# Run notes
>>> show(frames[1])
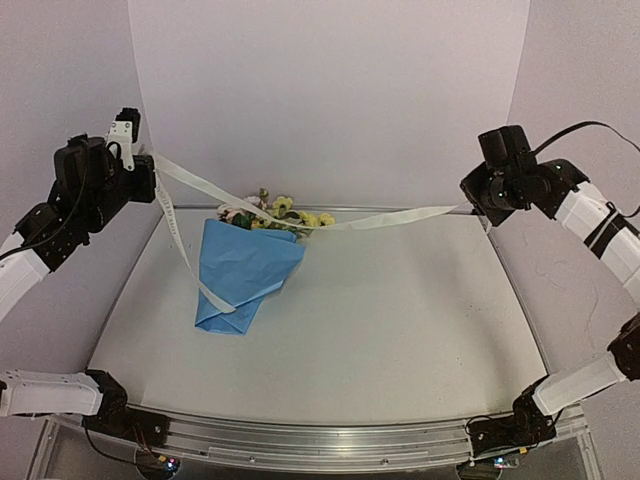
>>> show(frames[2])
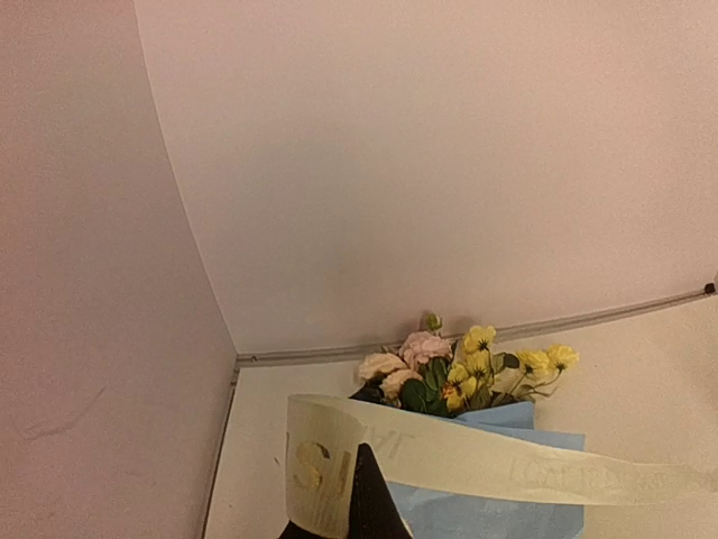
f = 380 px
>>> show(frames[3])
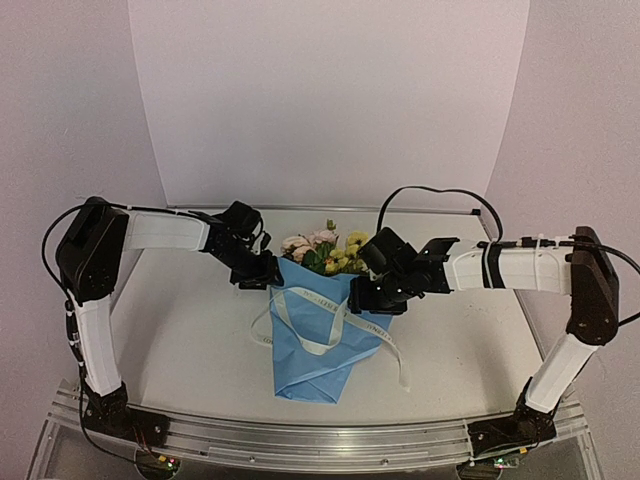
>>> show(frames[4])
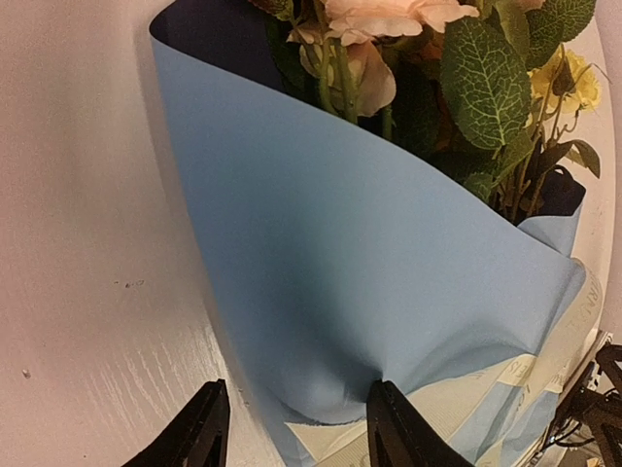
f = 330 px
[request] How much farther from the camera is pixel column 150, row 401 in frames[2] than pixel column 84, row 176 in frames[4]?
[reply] 0.301 m
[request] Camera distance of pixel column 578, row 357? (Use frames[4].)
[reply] 0.406 m
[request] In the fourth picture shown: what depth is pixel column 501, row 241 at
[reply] 0.109 m
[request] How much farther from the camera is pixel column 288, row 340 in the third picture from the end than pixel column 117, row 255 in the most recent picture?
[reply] 0.588 m
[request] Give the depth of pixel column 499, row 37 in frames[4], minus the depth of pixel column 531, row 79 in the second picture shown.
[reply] -0.347 m
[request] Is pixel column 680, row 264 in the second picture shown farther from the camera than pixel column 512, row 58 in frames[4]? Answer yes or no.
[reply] Yes
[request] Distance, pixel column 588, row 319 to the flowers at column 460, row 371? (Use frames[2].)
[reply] 0.332 m
